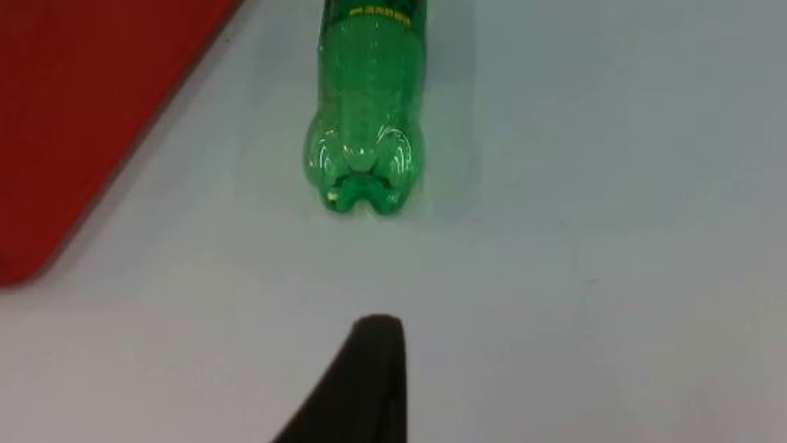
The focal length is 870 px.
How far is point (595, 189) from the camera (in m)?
0.475
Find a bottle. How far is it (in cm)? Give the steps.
Location: (365, 147)
Edge pixels: (319, 49), (424, 51)
Size in the image = sqrt((424 - 319)^2 + (51 - 49)^2) = 105 px
True size ≈ 5.8 cm
Depth = focal length * true size / size in the image = 870 * 5.8 / 105 = 48.1 cm
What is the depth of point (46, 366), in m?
0.419
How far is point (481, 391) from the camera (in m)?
0.404
